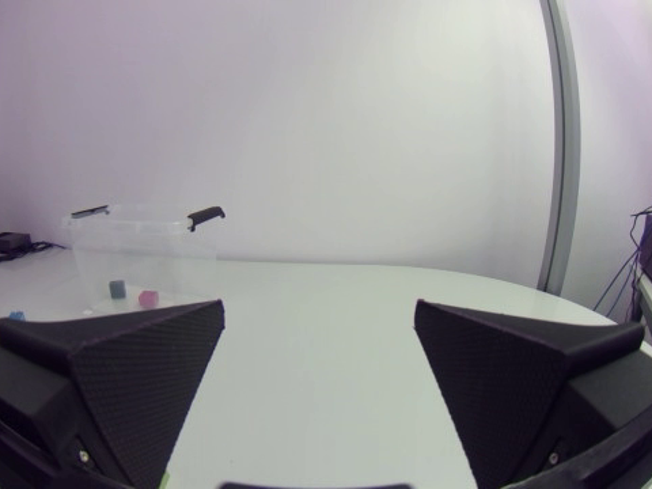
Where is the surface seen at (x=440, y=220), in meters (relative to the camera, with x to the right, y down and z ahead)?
(0.314, -0.063, 0.803)

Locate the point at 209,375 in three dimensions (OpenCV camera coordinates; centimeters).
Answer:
(-14.6, 16.7, 34.7)

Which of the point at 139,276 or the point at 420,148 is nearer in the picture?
the point at 139,276

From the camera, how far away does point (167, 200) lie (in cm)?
78.1

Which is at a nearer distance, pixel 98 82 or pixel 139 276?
pixel 139 276

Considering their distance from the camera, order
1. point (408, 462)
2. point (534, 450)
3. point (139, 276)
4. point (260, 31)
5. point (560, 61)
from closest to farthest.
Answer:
point (534, 450), point (408, 462), point (139, 276), point (560, 61), point (260, 31)

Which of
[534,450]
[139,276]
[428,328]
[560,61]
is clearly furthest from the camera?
[560,61]

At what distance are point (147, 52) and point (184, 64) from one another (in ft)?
0.481

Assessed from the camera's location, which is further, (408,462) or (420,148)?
(420,148)

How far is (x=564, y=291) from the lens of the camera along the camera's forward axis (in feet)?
2.747

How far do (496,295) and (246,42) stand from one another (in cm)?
87.0

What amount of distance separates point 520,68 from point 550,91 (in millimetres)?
134

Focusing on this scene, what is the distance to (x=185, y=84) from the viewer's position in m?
0.695

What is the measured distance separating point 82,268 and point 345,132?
0.669 m

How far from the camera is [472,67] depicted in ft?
2.264

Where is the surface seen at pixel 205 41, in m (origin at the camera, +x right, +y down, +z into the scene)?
(-0.328, -0.549, 0.661)

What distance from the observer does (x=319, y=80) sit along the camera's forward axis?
2.311ft

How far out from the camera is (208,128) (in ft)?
2.405

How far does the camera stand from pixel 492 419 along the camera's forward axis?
0.187 feet

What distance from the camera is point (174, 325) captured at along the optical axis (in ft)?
0.228

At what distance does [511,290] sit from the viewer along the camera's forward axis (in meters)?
0.617

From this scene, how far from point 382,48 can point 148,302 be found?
30.83 inches

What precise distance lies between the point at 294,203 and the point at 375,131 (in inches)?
11.04
